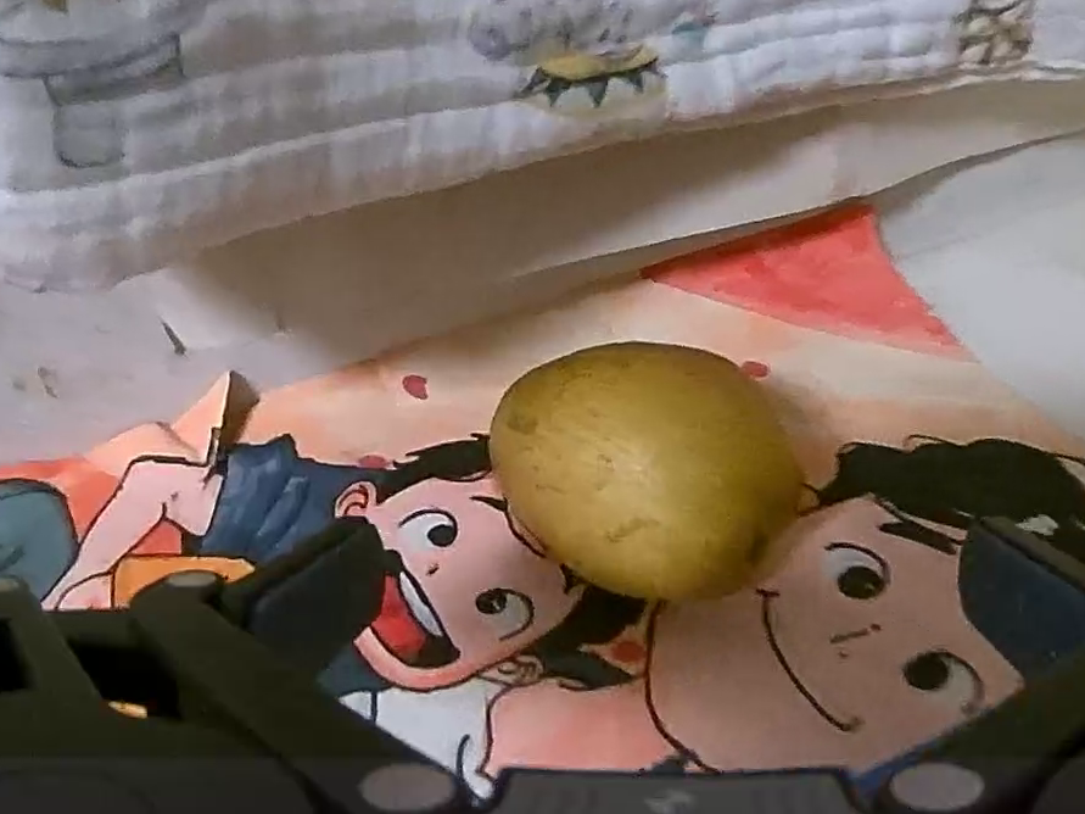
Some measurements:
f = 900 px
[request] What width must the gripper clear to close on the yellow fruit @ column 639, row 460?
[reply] Roughly 5.7 cm.
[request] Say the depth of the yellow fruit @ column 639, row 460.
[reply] About 17.2 cm from the camera.
